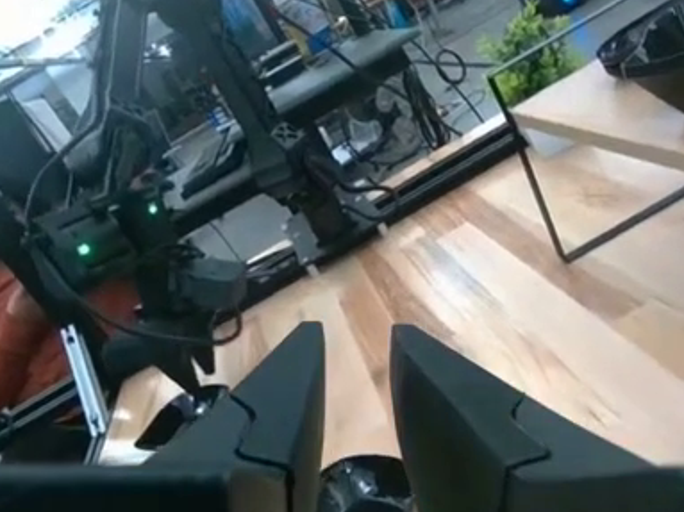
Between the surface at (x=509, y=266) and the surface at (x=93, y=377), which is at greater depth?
I'd go with the surface at (x=93, y=377).

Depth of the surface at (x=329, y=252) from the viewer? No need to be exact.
Maybe 76 cm.

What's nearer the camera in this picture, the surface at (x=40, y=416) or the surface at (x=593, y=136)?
It's the surface at (x=593, y=136).

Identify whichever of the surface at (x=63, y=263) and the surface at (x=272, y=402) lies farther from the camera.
Probably the surface at (x=63, y=263).

